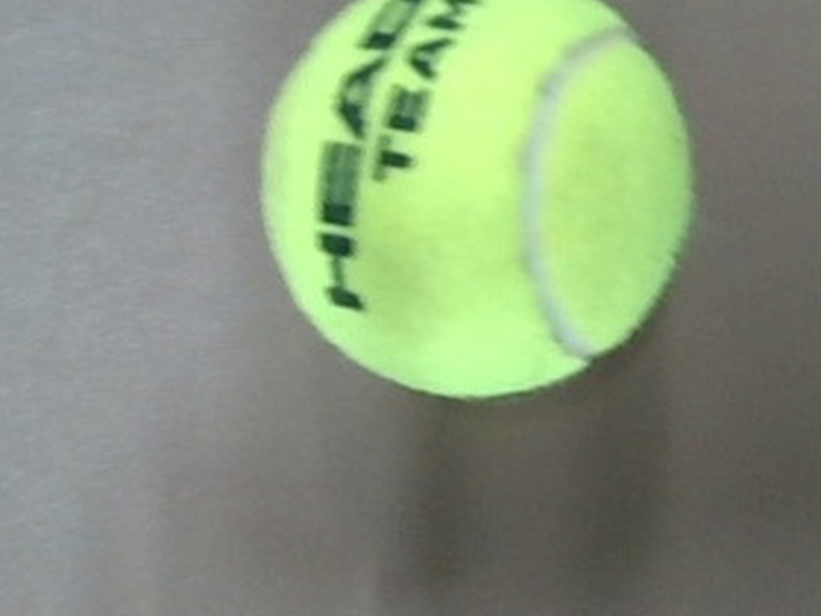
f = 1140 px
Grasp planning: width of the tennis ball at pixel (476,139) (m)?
0.063 m
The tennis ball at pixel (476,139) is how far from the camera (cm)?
15.1 cm
